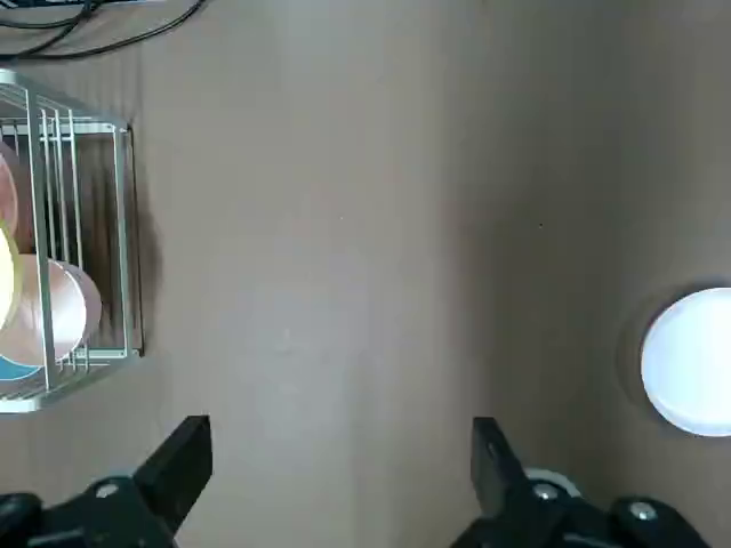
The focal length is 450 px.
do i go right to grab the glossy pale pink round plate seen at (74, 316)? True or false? False
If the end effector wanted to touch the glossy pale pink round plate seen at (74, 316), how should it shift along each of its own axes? Left: 11.9 in / down: 1.0 in / forward: 11.7 in
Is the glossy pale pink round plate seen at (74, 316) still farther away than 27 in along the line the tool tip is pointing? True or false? False
